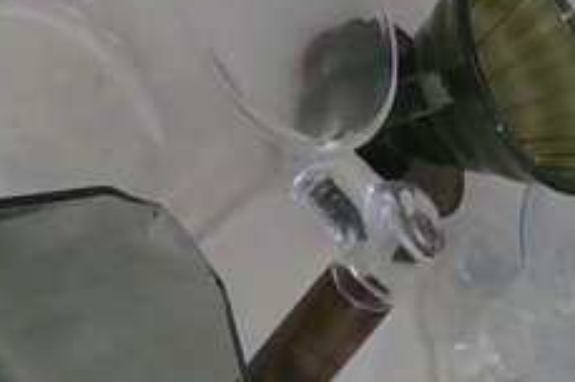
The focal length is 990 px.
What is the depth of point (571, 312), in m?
0.512
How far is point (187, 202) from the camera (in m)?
0.339
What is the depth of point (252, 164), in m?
0.369
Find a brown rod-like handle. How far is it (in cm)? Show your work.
Pixel: (335, 315)
Opposite edges: (277, 330), (333, 376)
Span in pixels = sqrt((333 - 277)**2 + (376 - 330)**2) = 72 px
Real span ~ 2.0 cm
Distance = focal length * real span / span in pixels = 990 * 2.0 / 72 = 27.5 cm
